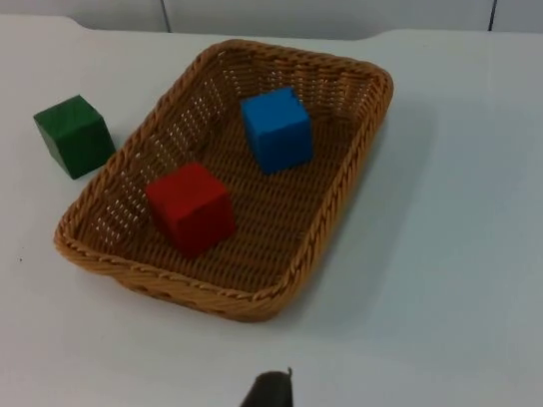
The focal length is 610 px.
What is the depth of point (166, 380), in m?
0.439
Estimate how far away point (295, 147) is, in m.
0.547
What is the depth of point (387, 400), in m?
0.421
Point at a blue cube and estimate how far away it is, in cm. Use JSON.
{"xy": [275, 117], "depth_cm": 53.0}
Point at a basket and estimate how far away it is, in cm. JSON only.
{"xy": [247, 276], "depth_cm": 48.4}
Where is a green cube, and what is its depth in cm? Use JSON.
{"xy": [72, 127], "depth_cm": 55.3}
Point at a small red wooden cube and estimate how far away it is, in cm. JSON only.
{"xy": [190, 202], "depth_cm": 46.9}
